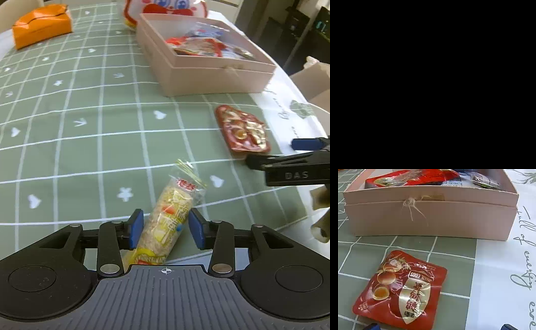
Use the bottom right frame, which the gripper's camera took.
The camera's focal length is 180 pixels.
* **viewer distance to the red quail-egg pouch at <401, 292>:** 14.8 cm
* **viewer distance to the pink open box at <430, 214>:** 20.0 cm
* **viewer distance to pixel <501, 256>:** 19.8 cm
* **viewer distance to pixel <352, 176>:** 39.4 cm
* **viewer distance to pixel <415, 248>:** 20.7 cm
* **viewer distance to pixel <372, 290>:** 15.1 cm
